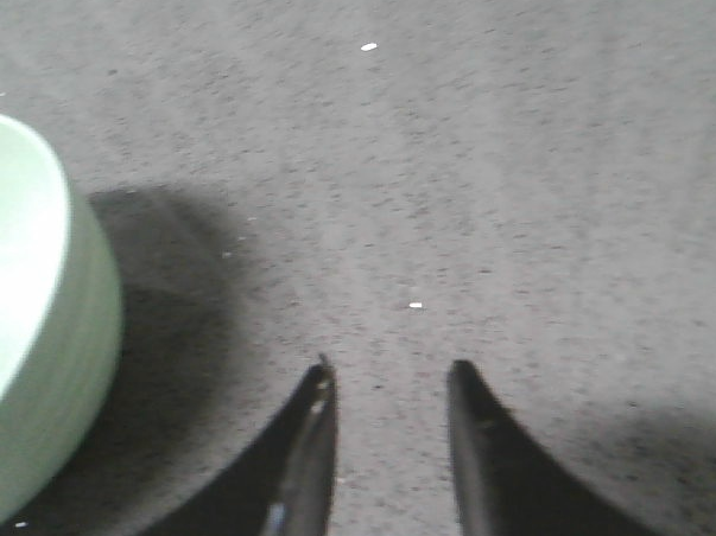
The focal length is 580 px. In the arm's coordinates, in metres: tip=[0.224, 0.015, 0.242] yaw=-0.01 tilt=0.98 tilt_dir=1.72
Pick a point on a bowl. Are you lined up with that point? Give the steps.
Bowl: pixel (59, 276)
Where the gripper would land if lowered vertically: (468, 516)
Error right in the picture ≈ -0.115 m
Error up in the picture ≈ 0.065 m
Picture right, in the arm's axes = (cos(yaw), sin(yaw)) = (cos(-0.01), sin(-0.01)) = (1.000, -0.010)
Picture up, in the arm's axes = (-sin(yaw), cos(yaw)) = (0.010, 1.000)
Move = error right × picture right + error up × picture up = -0.115 × (1.000, -0.010) + 0.065 × (0.010, 1.000) = (-0.114, 0.066) m
New position = tip + move = (0.224, 0.015) + (-0.114, 0.066) = (0.110, 0.081) m
Length of the move = √((-0.114)² + 0.066²) = 0.132 m
Lined up (within 0.02 m)? 0.132 ≥ 0.02, so no
